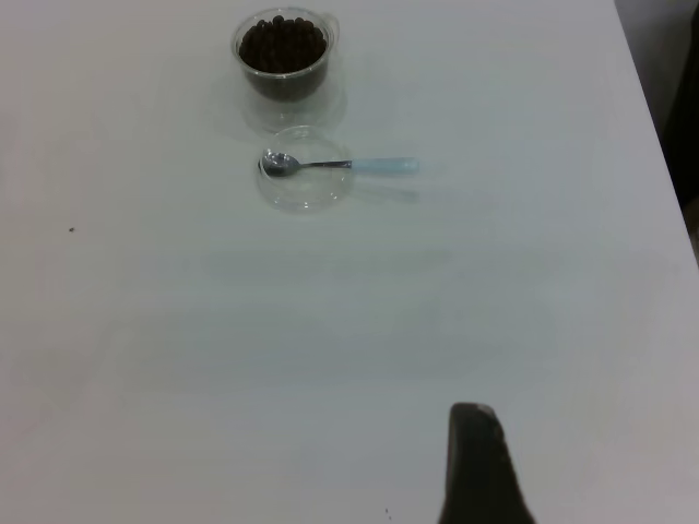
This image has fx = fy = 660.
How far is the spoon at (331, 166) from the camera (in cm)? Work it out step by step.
Actual size ~ 13.7 cm
Edges: (261, 162), (415, 171)
Size in the image = sqrt((415 - 261)**2 + (171 - 162)**2) = 154 px
Depth = focal length * actual size / size in the image = 660 * 13.7 / 154 = 58.7 cm
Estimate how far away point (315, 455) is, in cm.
46.4
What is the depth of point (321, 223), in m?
0.563
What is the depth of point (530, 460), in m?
0.456
